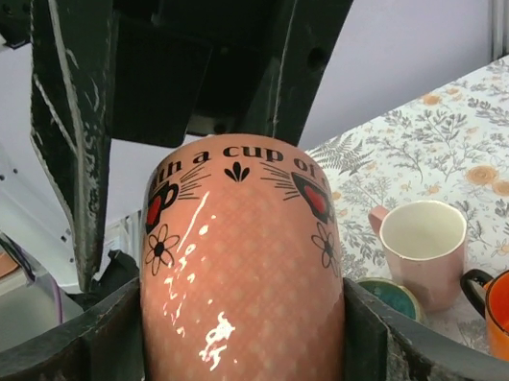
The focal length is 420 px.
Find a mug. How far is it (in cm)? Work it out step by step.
Pixel: (419, 229)
Edges: (415, 202), (429, 311)
Size in the image = √((429 − 415)² + (311 − 202)²) = 110 px
Actual size ≈ 12.2 cm
Distance from the camera = focal length × actual size ÷ size in the image = 420 × 12.2 ÷ 110 = 46.6 cm
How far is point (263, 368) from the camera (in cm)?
9.6
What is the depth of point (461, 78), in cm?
75.3
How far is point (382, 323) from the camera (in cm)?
9.6
